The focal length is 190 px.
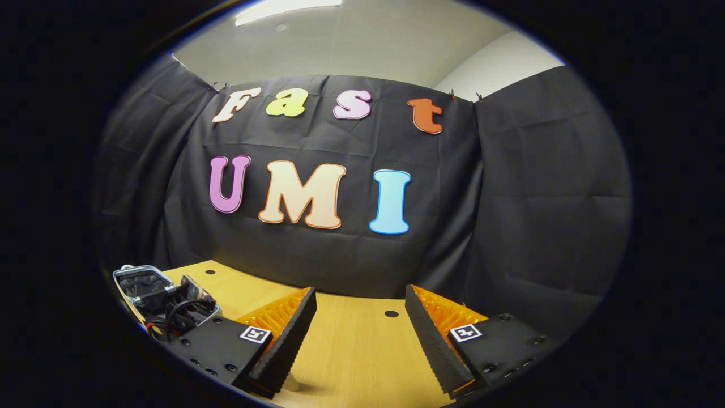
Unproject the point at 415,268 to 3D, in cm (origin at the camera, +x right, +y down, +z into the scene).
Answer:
(25.7, 32.9, 80.6)

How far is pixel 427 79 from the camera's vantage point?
5.788 ft

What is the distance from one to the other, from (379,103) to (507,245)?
40.55 inches

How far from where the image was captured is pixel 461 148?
0.840m

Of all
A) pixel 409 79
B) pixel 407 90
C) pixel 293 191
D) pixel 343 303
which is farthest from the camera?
pixel 409 79

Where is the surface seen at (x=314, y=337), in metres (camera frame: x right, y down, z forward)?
(-0.149, 0.454, 0.413)

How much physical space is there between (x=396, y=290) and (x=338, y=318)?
1.124 ft

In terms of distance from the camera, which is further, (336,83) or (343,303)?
(336,83)

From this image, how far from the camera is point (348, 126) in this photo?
0.817 metres

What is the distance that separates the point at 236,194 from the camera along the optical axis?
698 mm

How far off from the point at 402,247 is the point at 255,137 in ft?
3.158

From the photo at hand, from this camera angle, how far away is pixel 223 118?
2.382 feet

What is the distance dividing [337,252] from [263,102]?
3.437ft

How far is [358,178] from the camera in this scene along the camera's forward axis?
80.1cm

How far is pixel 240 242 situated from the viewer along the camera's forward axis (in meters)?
0.712

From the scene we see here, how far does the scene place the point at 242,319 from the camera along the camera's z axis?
75 mm

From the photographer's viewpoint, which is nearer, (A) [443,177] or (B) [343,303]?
(B) [343,303]
